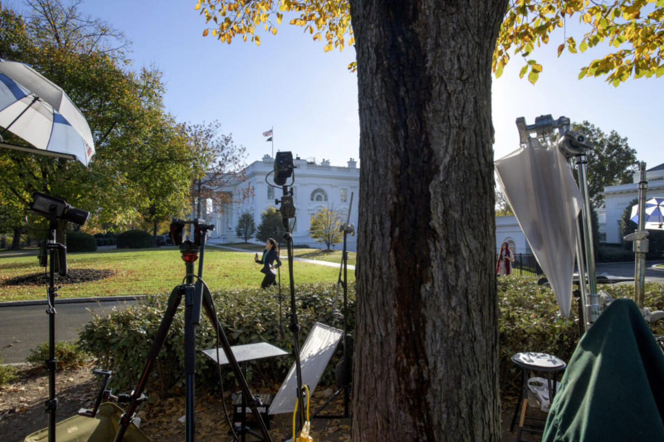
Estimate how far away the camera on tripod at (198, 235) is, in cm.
245.1
